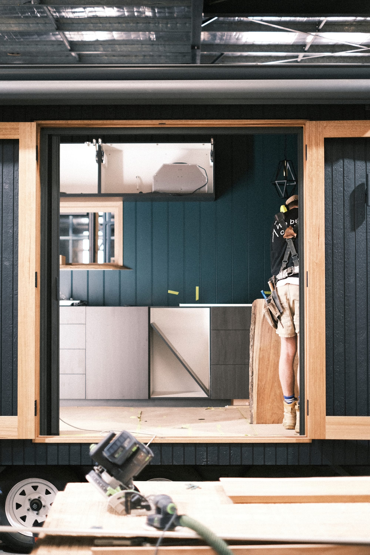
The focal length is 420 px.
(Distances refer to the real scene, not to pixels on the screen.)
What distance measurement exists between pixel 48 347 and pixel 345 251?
6.62ft

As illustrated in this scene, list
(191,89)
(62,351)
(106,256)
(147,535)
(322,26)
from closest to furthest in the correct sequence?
(147,535), (191,89), (322,26), (62,351), (106,256)

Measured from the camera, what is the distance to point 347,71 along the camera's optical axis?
8.09ft

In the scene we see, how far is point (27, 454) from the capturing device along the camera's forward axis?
2611 millimetres

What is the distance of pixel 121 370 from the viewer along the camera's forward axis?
4.36 m

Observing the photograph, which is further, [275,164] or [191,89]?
[275,164]

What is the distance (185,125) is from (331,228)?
3.76ft

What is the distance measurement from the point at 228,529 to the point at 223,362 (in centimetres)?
307

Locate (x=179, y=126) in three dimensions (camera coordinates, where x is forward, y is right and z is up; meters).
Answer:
(2.70, -0.04, 0.98)

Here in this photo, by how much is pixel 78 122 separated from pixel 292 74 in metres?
1.37

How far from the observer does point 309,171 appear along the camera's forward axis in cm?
263

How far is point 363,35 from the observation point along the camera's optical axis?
301cm

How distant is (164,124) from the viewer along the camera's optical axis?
2.69m

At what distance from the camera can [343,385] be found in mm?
2617

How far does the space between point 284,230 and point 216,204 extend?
173 cm

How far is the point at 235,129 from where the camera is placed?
2742 mm

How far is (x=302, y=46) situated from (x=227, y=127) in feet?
3.56

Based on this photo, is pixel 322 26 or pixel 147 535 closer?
pixel 147 535

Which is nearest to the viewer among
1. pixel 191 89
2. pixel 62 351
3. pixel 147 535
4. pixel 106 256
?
pixel 147 535

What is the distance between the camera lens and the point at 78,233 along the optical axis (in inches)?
412

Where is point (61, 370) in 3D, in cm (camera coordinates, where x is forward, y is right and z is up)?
(435, -129, -97)

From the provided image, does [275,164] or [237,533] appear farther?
[275,164]

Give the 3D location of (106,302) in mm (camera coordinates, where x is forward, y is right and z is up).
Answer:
(4902, -927, -291)
